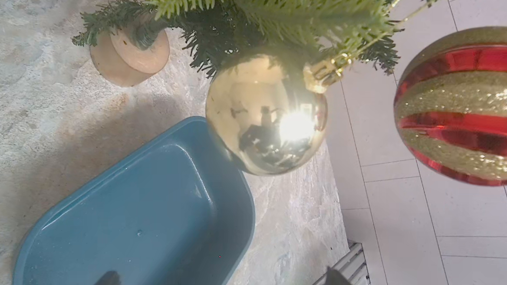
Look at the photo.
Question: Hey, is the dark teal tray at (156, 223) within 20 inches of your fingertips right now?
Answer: yes

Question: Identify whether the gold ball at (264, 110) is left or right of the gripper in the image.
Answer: right

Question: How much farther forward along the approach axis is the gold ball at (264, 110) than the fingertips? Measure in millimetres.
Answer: about 45 millimetres

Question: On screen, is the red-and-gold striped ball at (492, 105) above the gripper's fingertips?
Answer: yes

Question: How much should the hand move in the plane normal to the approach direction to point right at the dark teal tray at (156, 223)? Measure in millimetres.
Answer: left 79 millimetres, then down 169 millimetres

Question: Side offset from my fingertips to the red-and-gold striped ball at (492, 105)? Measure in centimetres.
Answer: right 13.3 centimetres

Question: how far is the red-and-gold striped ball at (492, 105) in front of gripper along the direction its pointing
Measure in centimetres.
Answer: about 6.7 centimetres

